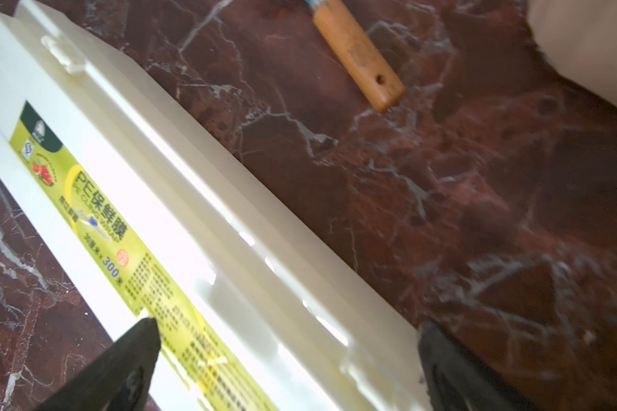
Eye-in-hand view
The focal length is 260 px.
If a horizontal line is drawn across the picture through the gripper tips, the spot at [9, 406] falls below it.
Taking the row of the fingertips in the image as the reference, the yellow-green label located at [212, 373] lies below it.
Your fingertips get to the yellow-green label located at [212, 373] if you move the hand 0.032m left, 0.031m down and 0.003m forward.
